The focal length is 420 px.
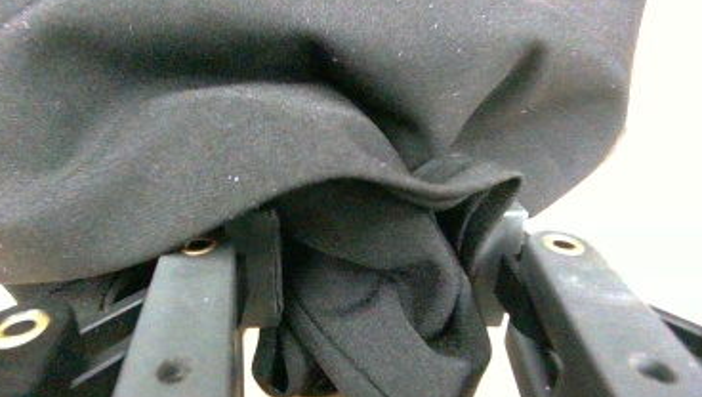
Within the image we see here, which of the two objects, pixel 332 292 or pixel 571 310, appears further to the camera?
pixel 332 292

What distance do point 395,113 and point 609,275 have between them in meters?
0.047

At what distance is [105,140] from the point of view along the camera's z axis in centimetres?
7.4

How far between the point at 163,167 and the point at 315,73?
3.3cm

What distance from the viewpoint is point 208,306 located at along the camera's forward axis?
61 mm

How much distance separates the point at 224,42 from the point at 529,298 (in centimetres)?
7.1

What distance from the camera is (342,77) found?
7.9 centimetres

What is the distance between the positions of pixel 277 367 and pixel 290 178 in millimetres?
46

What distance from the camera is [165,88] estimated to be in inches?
2.93

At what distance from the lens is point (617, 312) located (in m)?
0.063

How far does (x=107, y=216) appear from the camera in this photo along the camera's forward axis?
73 millimetres

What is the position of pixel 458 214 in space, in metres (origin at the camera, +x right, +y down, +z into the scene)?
(0.021, 0.003, 0.084)

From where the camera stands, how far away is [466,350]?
7.8 cm

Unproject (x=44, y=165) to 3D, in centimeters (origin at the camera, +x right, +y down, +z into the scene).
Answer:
(-5.7, -0.6, 7.3)

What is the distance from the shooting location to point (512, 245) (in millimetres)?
84

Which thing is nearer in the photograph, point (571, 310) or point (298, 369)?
point (571, 310)
